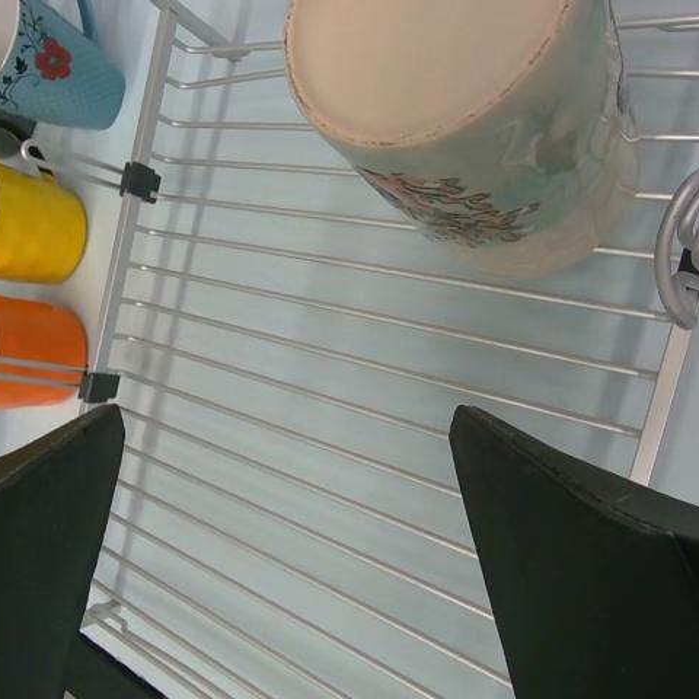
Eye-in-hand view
How much left-right adjustment before the fingers are lined up with the cup at (19,58)? Give it in m.
Answer:
left by 0.17
fingertips to the rack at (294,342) under 0.3 metres? Answer yes or no.
Answer:
yes
